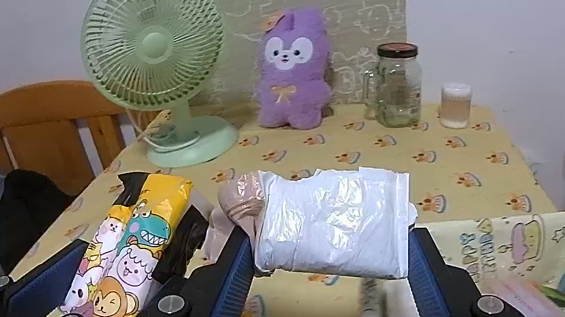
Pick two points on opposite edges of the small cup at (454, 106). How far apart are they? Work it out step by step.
Physical size: about 8.1 cm
Edge pixels: (453, 128), (457, 83)
Apparent size = sqrt((457 - 453)^2 + (128 - 83)^2) = 45 px
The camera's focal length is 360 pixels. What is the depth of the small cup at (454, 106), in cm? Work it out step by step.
Distance = focal length * physical size / apparent size = 360 * 8.1 / 45 = 64.8 cm
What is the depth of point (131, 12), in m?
0.404
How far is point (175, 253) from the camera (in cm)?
12.1
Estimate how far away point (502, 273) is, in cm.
25.9
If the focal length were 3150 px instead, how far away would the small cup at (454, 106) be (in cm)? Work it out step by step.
Distance = focal length * physical size / apparent size = 3150 * 8.1 / 45 = 567.0 cm
